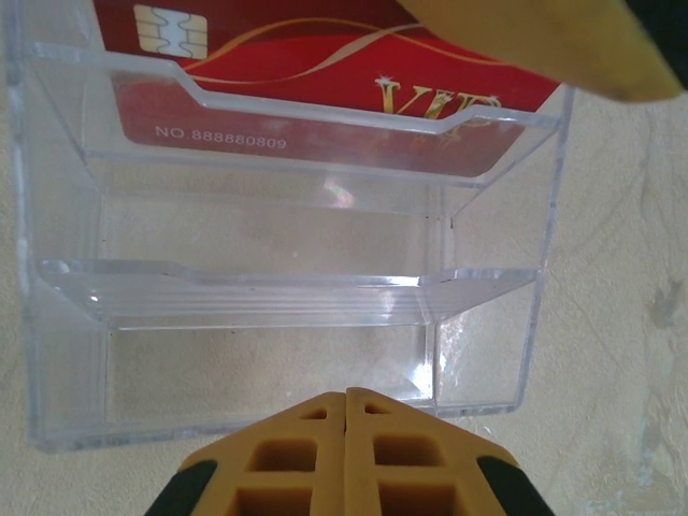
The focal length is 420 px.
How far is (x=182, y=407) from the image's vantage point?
0.402ft

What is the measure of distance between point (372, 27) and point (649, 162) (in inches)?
6.26

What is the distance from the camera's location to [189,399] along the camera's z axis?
123 mm

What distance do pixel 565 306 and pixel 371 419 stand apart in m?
0.117

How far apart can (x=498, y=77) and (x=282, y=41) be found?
4.1cm

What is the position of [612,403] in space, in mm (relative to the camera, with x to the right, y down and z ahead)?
(110, 60, 167)

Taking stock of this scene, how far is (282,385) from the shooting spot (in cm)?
13.0

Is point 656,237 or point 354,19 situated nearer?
point 354,19

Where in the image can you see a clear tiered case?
[269,323]

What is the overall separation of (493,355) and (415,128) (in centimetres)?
9.7

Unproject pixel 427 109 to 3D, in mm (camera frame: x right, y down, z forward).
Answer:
(18, -31, 88)

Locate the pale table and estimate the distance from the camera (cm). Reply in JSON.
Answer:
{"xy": [629, 323], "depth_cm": 16.9}

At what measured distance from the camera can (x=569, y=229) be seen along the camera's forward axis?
16.0 centimetres

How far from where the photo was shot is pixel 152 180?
119 mm

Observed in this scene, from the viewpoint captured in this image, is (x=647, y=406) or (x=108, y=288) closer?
(x=108, y=288)

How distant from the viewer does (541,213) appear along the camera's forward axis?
155 millimetres

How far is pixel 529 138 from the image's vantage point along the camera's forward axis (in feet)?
0.309

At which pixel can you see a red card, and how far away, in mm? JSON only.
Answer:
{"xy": [323, 65], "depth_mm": 77}

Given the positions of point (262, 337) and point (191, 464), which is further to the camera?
point (262, 337)

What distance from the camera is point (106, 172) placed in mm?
116
